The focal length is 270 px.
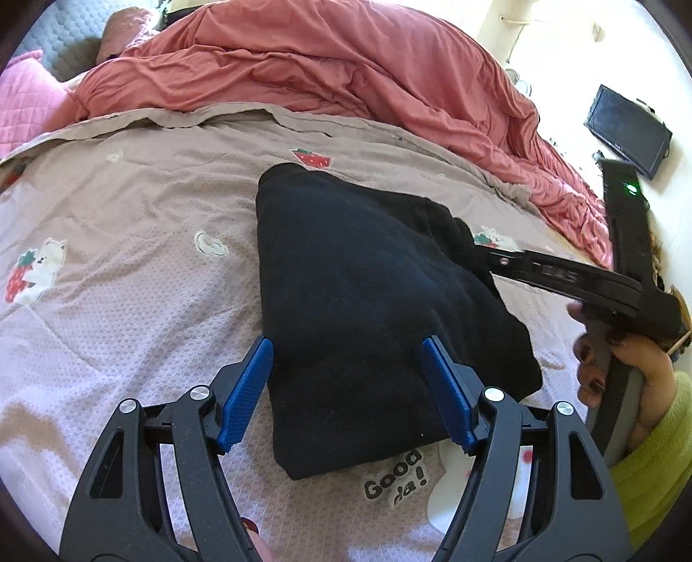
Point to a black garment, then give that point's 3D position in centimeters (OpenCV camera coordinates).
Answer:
[368, 281], at (1.2, 0.3, 14.5)

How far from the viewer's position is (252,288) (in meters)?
0.194

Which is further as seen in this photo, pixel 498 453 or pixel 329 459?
pixel 329 459

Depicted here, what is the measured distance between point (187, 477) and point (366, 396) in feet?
0.287

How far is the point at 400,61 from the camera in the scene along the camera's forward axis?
0.432 m

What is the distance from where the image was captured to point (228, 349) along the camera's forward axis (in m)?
0.154

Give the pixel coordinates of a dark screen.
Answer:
(627,130)

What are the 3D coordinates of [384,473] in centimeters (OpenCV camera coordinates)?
(2.2, 11.3, 12.1)

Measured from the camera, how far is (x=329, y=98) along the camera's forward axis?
488mm

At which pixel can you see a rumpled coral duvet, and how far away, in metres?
(303, 56), 0.395 metres

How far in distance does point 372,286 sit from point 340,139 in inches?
15.21

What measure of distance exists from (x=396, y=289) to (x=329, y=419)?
0.250ft

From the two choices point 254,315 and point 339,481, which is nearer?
point 339,481

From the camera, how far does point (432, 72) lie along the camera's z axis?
475mm

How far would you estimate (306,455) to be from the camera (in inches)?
3.95

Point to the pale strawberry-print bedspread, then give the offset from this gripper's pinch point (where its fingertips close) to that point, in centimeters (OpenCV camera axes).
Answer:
(130, 303), offset (-15.6, -1.5, 1.6)

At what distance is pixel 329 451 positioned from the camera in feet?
0.334

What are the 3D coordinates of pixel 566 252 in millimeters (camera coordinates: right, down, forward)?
(494, -52, 442)

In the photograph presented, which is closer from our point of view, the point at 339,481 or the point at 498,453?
the point at 498,453

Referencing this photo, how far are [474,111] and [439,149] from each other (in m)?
0.248

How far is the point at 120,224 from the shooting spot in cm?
19.0
